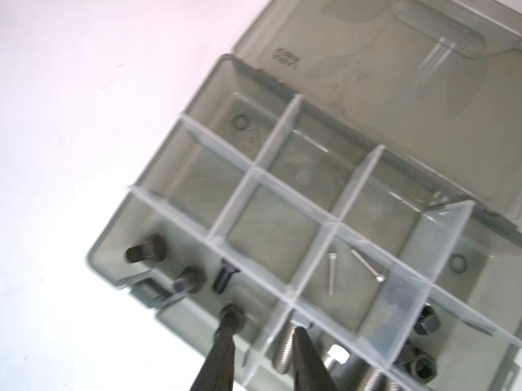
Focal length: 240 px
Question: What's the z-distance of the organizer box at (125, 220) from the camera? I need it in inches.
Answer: 7.7 inches

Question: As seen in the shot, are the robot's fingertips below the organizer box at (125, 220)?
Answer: Yes

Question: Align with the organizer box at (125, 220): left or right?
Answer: Left

